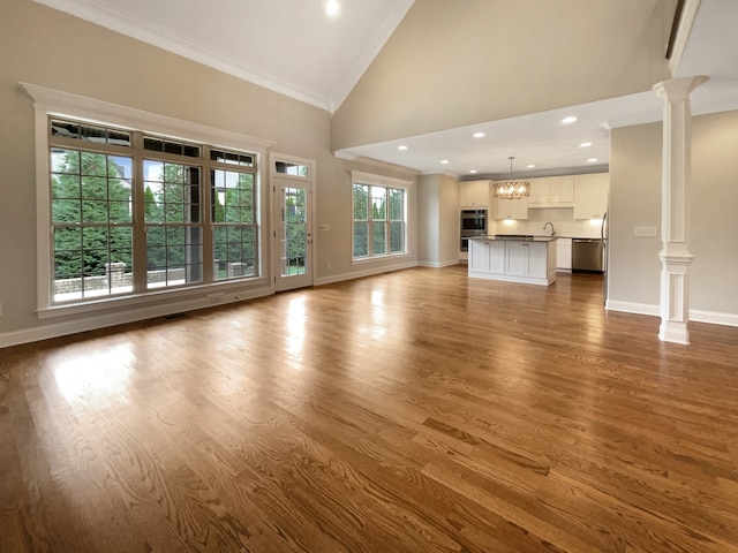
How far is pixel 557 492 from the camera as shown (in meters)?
1.58

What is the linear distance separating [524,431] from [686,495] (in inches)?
27.8

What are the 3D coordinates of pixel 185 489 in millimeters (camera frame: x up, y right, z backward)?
(-957, -828, -1607)

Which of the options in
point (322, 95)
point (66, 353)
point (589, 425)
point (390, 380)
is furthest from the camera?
point (322, 95)

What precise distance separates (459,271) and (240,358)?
23.1ft

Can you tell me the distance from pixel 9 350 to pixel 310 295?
3.71m

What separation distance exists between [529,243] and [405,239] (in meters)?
3.60

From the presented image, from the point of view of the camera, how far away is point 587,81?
14.0 feet

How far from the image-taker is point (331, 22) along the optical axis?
5492 mm

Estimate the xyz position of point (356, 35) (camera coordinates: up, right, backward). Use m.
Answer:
(3.99, -0.20, -5.91)

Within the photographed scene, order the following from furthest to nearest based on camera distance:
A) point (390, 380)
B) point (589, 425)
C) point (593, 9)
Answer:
point (593, 9)
point (390, 380)
point (589, 425)

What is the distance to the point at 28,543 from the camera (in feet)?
4.34

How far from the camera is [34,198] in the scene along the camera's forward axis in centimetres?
371

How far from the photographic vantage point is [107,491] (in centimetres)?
159

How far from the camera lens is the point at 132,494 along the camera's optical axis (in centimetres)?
157

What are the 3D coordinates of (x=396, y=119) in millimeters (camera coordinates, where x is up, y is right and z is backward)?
(2685, 462, -6094)

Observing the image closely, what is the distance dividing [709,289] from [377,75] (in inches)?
229

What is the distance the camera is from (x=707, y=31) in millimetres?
2787

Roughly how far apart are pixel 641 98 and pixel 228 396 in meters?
5.31

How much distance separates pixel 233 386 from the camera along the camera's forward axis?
266 centimetres

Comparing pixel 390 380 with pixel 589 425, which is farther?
pixel 390 380

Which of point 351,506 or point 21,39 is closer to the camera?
point 351,506

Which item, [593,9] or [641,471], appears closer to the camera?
[641,471]
